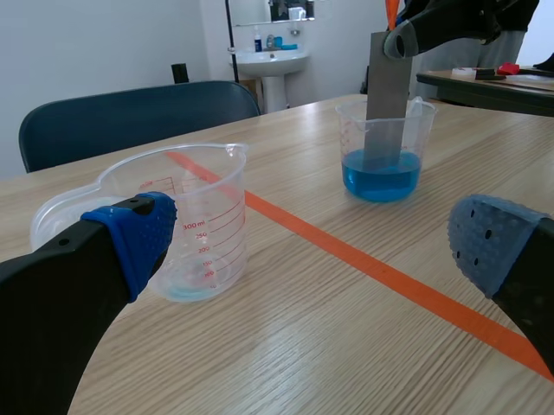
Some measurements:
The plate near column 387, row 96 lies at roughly 311 millimeters from the camera.
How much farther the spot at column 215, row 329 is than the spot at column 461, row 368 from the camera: 34 millimeters.
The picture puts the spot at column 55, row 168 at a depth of 498 millimeters.
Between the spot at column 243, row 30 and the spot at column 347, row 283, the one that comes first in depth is the spot at column 347, row 283.
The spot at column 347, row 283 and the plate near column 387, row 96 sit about 180 millimeters from each other.
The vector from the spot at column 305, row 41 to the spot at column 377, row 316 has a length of 2789 millimeters.
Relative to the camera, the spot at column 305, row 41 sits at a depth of 2621 millimeters.
